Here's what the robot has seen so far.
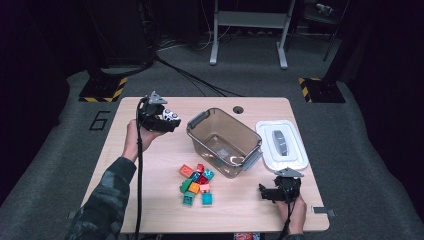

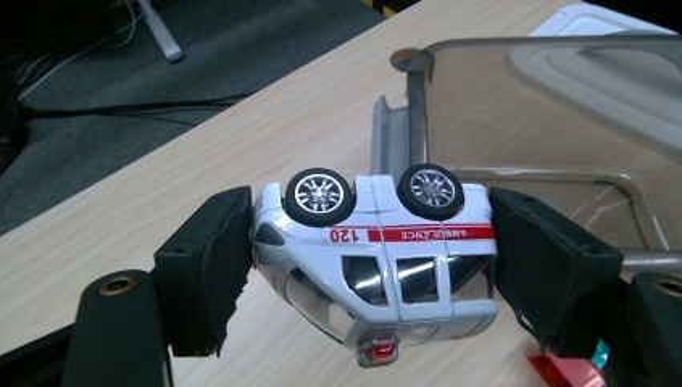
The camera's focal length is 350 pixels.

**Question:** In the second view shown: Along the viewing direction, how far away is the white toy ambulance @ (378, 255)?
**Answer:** 8.4 cm

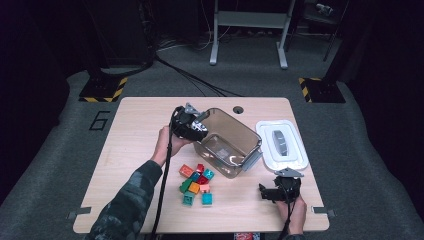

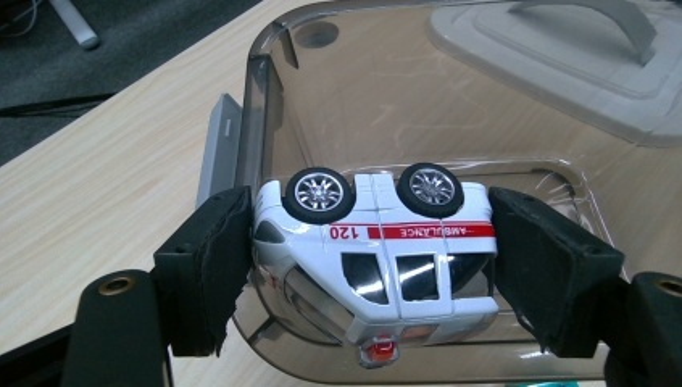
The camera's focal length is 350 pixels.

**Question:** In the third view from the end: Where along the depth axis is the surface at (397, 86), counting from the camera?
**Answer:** 41.2 cm

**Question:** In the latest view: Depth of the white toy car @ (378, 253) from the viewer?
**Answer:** 8.4 cm

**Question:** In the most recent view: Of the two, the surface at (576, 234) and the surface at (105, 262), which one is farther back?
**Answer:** the surface at (105, 262)

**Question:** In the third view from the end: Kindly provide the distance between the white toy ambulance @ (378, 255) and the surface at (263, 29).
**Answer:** 174.9 cm

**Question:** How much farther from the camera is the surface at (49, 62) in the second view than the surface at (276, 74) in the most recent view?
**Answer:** 144.2 cm

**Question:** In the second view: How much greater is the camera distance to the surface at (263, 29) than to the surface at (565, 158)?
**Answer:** 127.2 cm

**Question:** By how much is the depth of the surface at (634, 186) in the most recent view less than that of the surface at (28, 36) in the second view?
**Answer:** 135.6 cm

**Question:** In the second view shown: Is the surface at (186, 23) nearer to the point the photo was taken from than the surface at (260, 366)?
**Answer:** no

